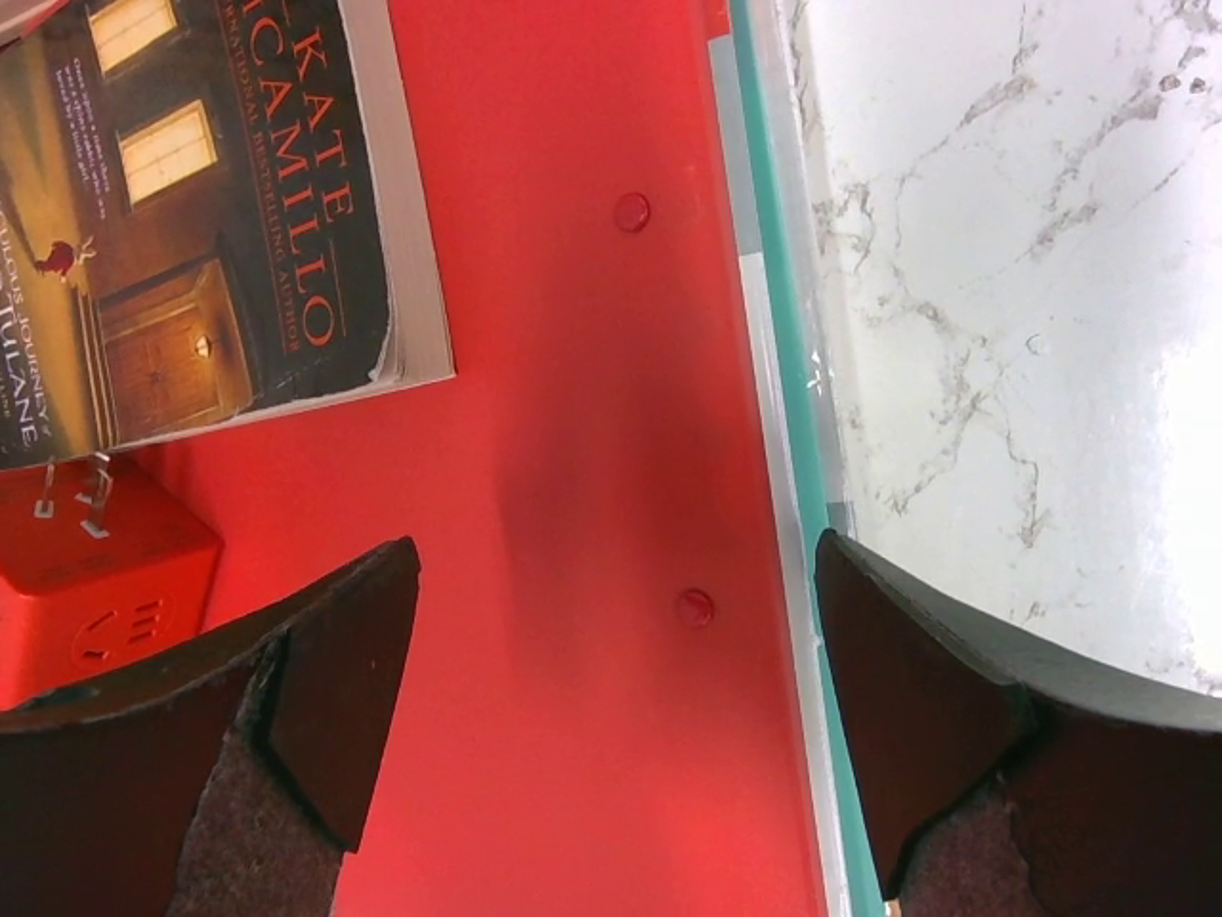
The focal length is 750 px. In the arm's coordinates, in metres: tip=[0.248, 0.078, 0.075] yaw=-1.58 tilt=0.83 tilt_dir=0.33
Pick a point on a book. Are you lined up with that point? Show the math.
Book: pixel (218, 258)
Spot straight below the gripper: (646, 533)
Gap right in the picture ≈ -0.121 m
Gap up in the picture ≈ 0.067 m
Picture right, in the arm's axes = (cos(yaw), sin(yaw)) = (cos(-1.58), sin(-1.58)) = (-0.009, -1.000)
Picture up, in the arm's axes = (-sin(yaw), cos(yaw)) = (1.000, -0.009)
Move = gap right * picture right + gap up * picture up = -0.121 * (-0.009, -1.000) + 0.067 * (1.000, -0.009) = (0.068, 0.120) m
New position = tip + move = (0.248, 0.078) + (0.068, 0.120) = (0.316, 0.198) m
Length of the move = sqrt(0.068^2 + 0.120^2) = 0.138 m
Lined up (within 0.02 m)? 0.138 >= 0.02, so no
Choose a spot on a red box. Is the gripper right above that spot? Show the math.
Red box: pixel (90, 606)
Spot straight below the gripper: (646, 533)
Gap right in the picture ≈ -0.166 m
Gap up in the picture ≈ -0.031 m
Picture right, in the arm's axes = (cos(yaw), sin(yaw)) = (cos(-1.58), sin(-1.58)) = (-0.009, -1.000)
Picture up, in the arm's axes = (-sin(yaw), cos(yaw)) = (1.000, -0.009)
Move = gap right * picture right + gap up * picture up = -0.166 * (-0.009, -1.000) + (-0.031) * (1.000, -0.009) = (-0.030, 0.166) m
New position = tip + move = (0.248, 0.078) + (-0.030, 0.166) = (0.218, 0.244) m
Length of the move = sqrt((-0.030)^2 + 0.166^2) = 0.169 m
Lined up (within 0.02 m)? 0.169 >= 0.02, so no
